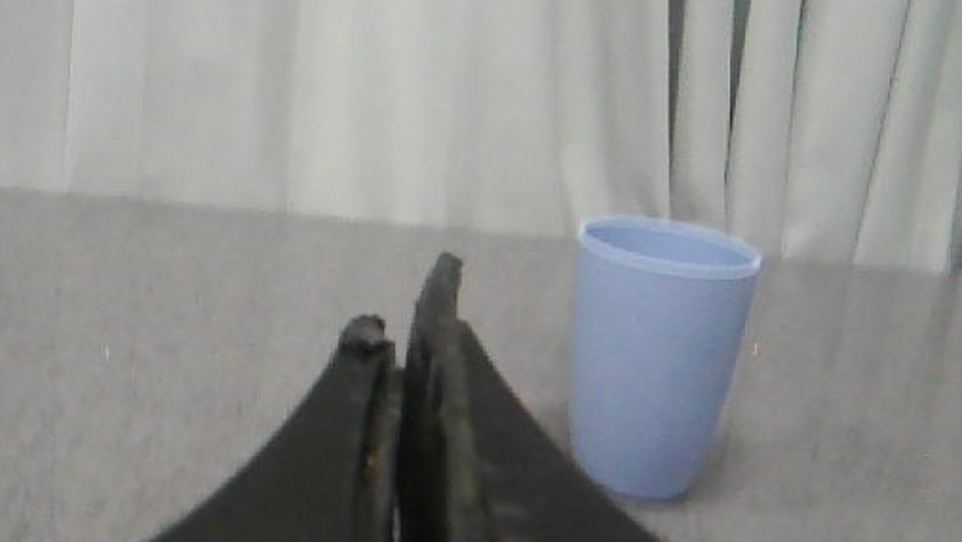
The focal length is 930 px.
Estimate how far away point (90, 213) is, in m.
0.750
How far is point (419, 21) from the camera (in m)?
0.786
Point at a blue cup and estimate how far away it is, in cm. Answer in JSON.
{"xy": [664, 286], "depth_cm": 37.6}
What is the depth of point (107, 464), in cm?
38.6
